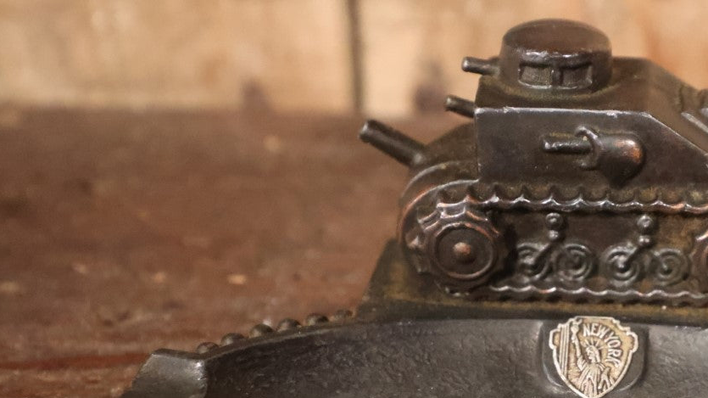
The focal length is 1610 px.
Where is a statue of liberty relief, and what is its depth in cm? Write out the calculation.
Position in the image: (593, 354)
Endpoints: (556, 369), (637, 335)
Size in the image = sqrt((637 - 556)**2 + (369 - 335)**2) = 88 px
Real size ~ 1.5 cm
Depth = focal length * real size / size in the image = 1610 * 1.5 / 88 = 27.4 cm
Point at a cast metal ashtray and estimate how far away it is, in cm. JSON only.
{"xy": [597, 365], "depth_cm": 27.0}
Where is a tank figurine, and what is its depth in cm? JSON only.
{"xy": [595, 184], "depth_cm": 26.8}
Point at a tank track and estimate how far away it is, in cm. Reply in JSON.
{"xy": [593, 267], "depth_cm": 27.4}
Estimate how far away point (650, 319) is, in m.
0.272
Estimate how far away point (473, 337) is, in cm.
27.2
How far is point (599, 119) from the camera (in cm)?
26.2
